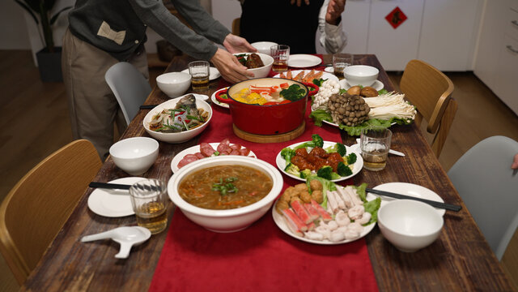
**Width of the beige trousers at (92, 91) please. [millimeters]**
Around 344 mm

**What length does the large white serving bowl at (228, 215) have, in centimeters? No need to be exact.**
Around 26 cm

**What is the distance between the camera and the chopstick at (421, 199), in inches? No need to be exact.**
Around 61 in

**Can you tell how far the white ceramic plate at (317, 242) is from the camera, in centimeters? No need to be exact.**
Around 143 cm

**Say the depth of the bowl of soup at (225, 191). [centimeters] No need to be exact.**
Around 152 cm

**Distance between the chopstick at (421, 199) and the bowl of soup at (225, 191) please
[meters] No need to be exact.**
Around 0.49 m

